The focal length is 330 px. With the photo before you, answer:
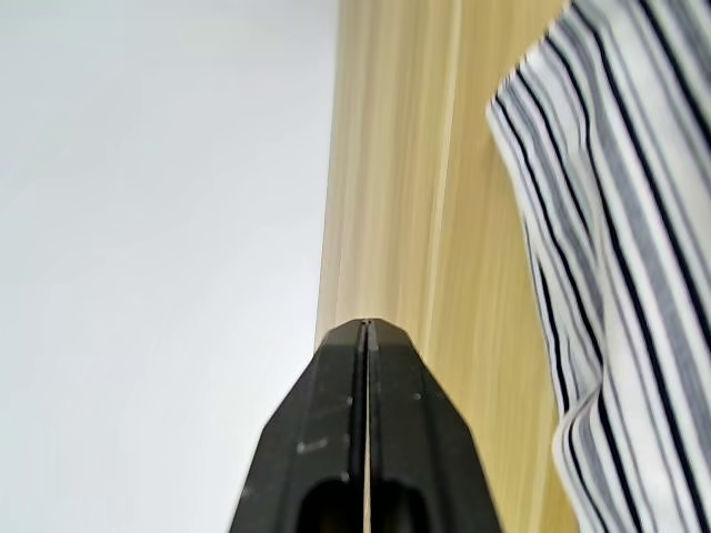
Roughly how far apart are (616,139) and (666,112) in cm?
1.6

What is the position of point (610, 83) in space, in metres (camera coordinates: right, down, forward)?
(0.095, -0.079, 0.127)

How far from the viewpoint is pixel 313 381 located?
0.218 ft

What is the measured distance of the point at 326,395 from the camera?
0.207 ft

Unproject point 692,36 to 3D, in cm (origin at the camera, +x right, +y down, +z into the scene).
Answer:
(10.7, -8.2, 10.4)

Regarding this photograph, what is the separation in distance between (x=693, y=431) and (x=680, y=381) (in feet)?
0.050

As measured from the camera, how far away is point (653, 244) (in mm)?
115

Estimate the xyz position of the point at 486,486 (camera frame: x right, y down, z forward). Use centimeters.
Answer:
(2.0, 3.1, 5.3)

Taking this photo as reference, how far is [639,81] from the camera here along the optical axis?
0.389ft

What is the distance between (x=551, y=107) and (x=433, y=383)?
0.510 feet

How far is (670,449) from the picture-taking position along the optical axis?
107 millimetres

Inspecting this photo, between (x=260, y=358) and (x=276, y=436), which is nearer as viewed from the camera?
(x=276, y=436)

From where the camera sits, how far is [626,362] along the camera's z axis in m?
0.120

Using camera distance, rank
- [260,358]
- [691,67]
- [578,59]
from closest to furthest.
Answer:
[691,67] < [578,59] < [260,358]

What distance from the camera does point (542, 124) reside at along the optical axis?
161mm

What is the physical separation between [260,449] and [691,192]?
145mm

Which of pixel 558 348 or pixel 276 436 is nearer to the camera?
pixel 276 436

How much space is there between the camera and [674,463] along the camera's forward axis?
0.345ft

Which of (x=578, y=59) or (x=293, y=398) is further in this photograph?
(x=578, y=59)

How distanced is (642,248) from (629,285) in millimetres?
14

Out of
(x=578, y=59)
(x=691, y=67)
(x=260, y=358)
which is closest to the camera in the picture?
(x=691, y=67)

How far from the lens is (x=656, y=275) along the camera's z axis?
0.114 metres
